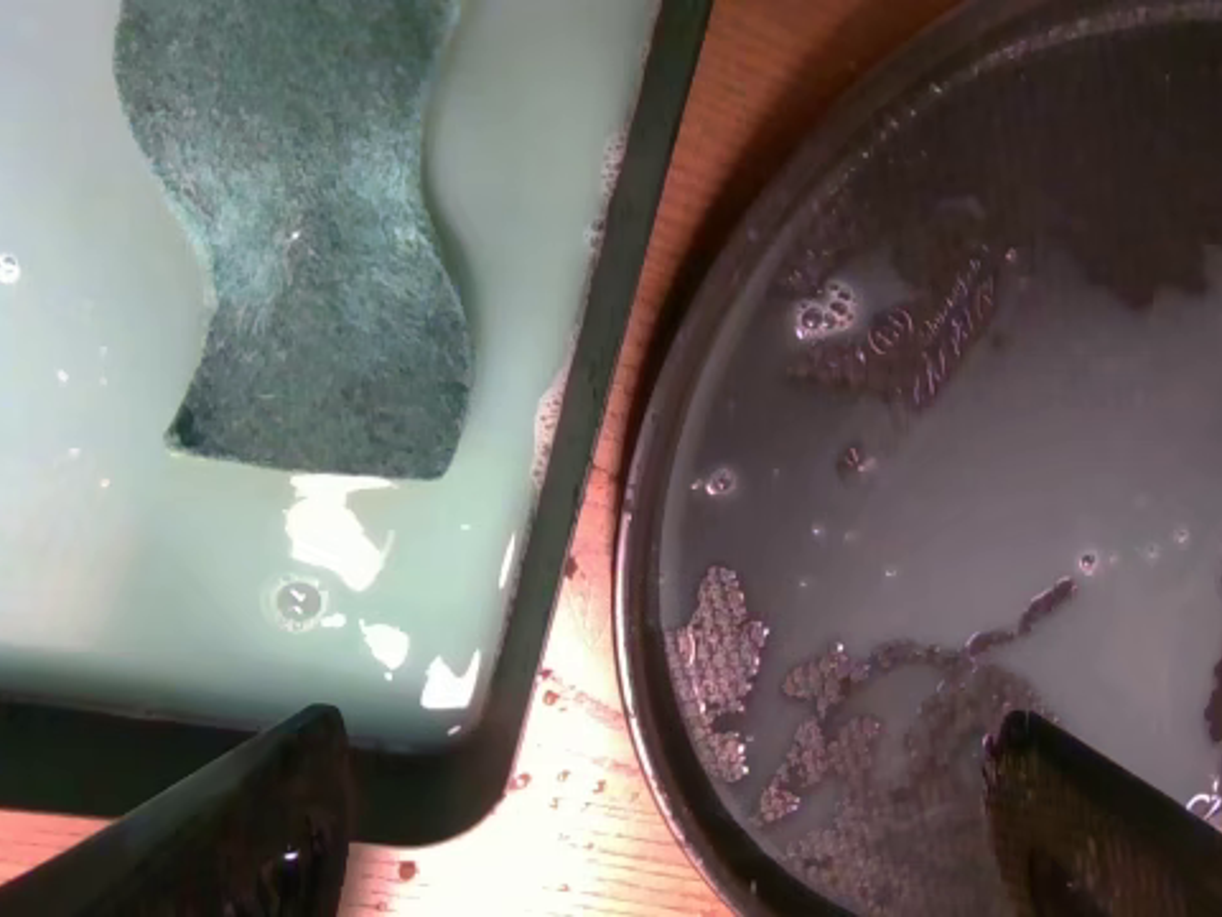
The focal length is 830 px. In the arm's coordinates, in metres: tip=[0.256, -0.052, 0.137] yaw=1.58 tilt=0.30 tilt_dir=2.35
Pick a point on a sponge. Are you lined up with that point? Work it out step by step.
Sponge: at (271, 87)
Where the gripper would land: (558, 457)
Gap right in the picture ≈ -0.063 m
Gap up in the picture ≈ 0.090 m
Picture right, in the arm's axes = (cos(yaw), sin(yaw)) = (cos(1.58), sin(1.58)) = (-0.009, 1.000)
Picture up, in the arm's axes = (-sin(yaw), cos(yaw)) = (-1.000, -0.009)
Move = gap right × picture right + gap up × picture up = -0.063 × (-0.009, 1.000) + 0.090 × (-1.000, -0.009) = (-0.089, -0.064) m
Target = tip + move = (0.256, -0.052) + (-0.089, -0.064) = (0.167, -0.116) m
Distance to move = √((-0.089)² + (-0.064)²) = 0.110 m
Lined up (within 0.02 m)? 0.110 ≥ 0.02, so no
